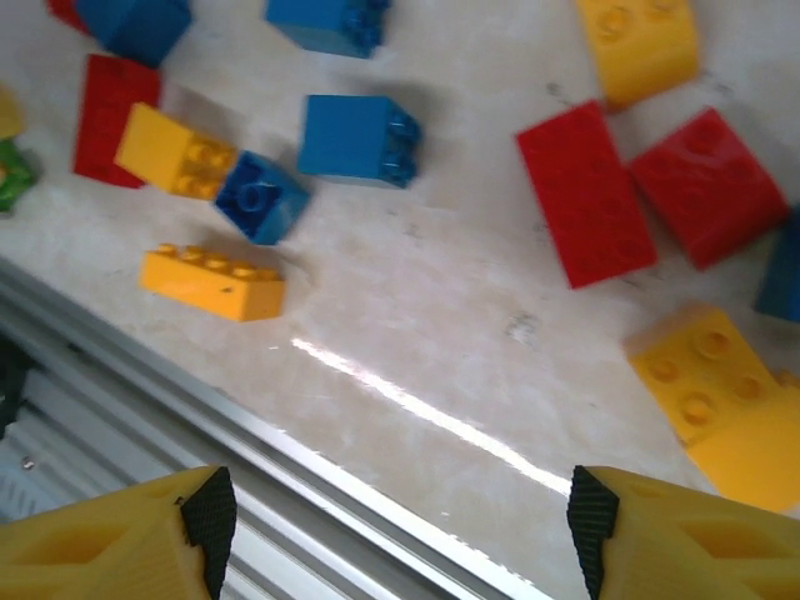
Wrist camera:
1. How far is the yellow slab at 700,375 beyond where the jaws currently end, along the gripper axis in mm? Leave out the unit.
58
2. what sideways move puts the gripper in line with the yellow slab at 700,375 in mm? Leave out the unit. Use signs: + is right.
93
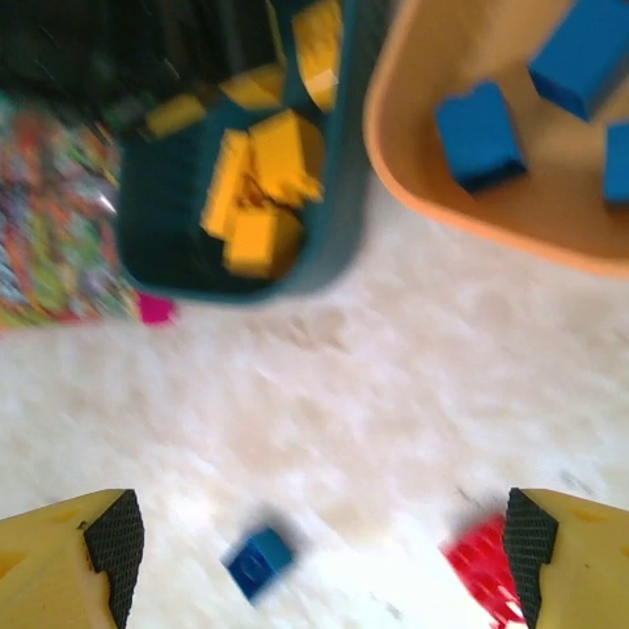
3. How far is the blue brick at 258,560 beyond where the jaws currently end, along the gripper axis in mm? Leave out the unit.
150
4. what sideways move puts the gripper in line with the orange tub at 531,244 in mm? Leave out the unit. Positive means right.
81
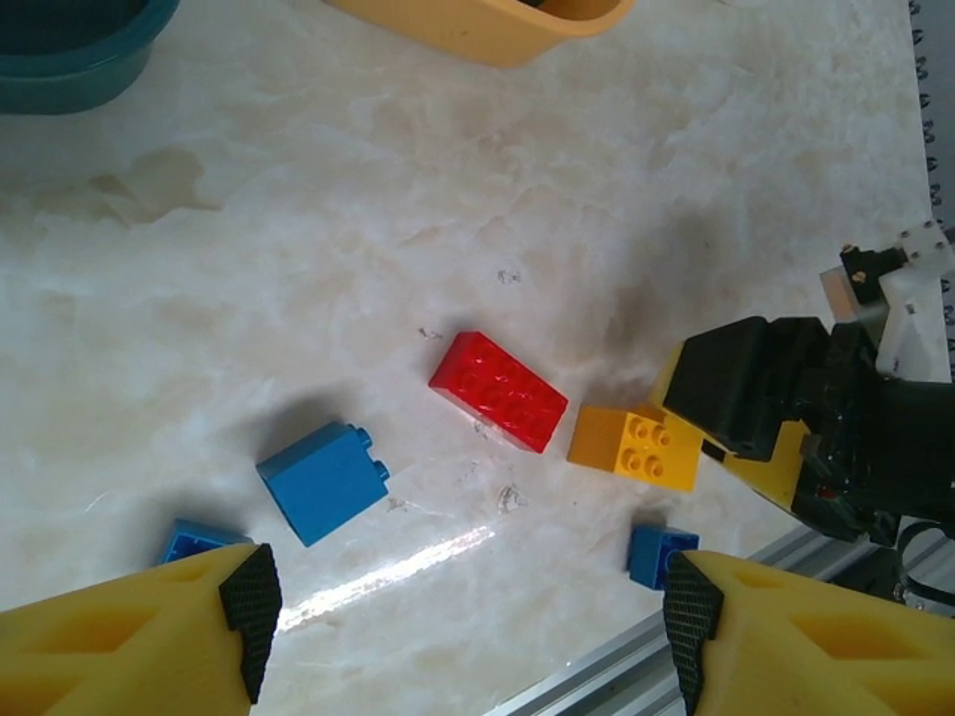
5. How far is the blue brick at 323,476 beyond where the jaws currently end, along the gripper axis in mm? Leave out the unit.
115
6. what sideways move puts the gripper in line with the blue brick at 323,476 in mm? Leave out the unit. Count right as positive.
-58
